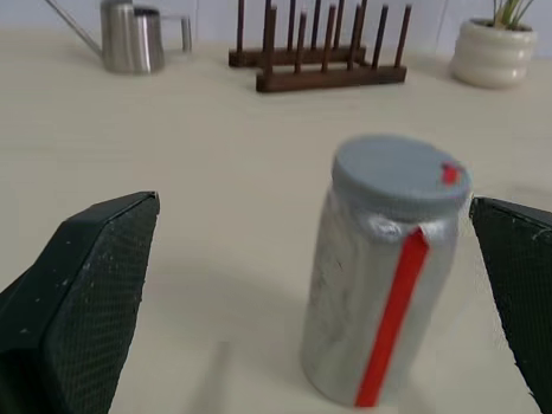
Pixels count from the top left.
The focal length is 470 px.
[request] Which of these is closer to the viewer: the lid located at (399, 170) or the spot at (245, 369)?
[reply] The lid located at (399, 170).
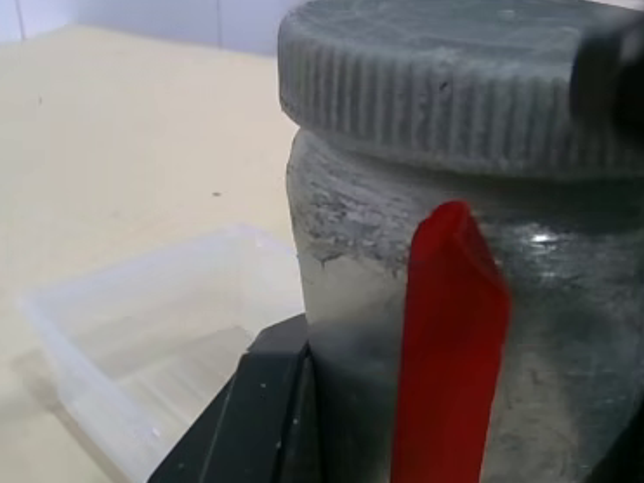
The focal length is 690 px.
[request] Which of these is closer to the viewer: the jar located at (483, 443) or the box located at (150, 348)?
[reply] The jar.
